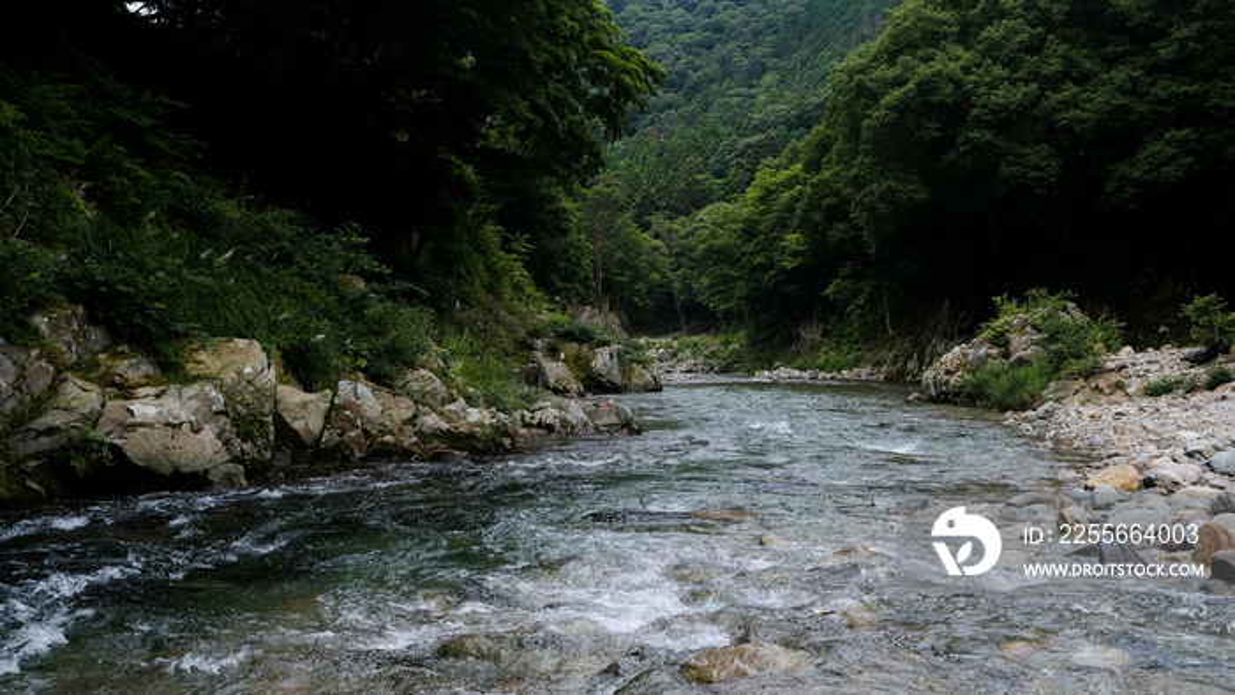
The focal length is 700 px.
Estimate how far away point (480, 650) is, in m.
3.385
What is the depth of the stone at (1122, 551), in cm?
445.3
